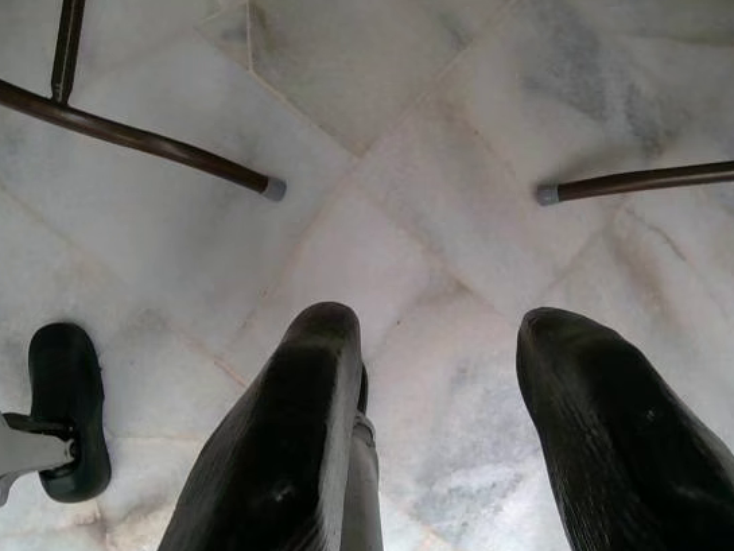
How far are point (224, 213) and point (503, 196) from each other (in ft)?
1.107

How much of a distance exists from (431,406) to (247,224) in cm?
30.7

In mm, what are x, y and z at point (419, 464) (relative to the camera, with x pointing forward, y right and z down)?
(628, 61, 221)

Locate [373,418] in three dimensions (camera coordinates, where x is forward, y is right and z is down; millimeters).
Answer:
(632, 8, 168)

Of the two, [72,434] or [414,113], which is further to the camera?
[414,113]

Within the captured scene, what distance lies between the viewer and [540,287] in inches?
25.58

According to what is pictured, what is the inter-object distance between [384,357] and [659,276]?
1.166 ft

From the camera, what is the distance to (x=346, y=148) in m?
0.661

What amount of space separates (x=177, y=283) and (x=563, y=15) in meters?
0.589

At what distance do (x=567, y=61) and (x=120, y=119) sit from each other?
21.96 inches

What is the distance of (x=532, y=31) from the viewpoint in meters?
0.682

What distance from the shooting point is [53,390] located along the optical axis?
0.594 metres

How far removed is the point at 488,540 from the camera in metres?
0.622

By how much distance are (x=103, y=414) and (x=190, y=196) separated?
0.272 m

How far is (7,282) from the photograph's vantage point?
0.640 meters

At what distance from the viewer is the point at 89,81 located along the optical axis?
0.662 metres

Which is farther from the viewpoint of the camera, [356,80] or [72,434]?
[356,80]

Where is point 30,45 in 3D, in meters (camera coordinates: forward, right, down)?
(0.664, -0.404, -0.276)

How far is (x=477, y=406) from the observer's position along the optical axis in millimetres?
635

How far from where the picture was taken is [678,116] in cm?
67.8
